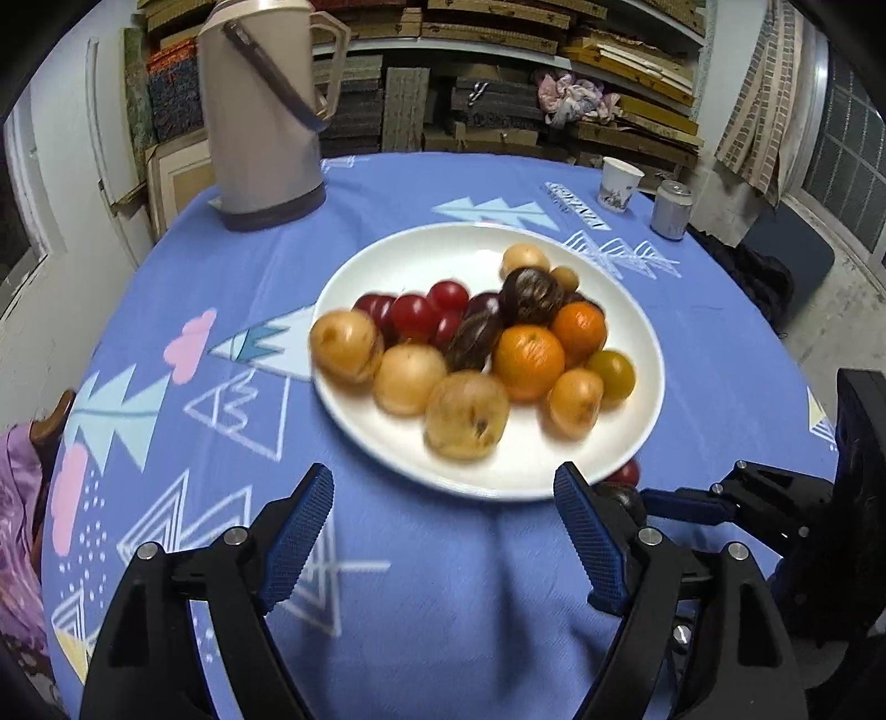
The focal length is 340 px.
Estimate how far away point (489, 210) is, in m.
0.41
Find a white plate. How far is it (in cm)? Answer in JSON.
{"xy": [413, 258], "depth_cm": 29.2}
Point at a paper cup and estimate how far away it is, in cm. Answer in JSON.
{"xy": [619, 181], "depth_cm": 43.0}
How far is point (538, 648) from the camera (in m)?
0.13
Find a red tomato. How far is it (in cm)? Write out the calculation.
Location: (413, 318)
Endpoints: (389, 311), (438, 323)
Size in the image = sqrt((438 - 389)^2 + (323 - 311)^2) = 50 px
True size: about 3.0 cm
Distance = focal length * true size / size in the image = 340 * 3.0 / 50 = 20.4 cm
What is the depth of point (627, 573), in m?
0.06
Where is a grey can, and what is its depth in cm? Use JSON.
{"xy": [671, 211], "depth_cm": 40.2}
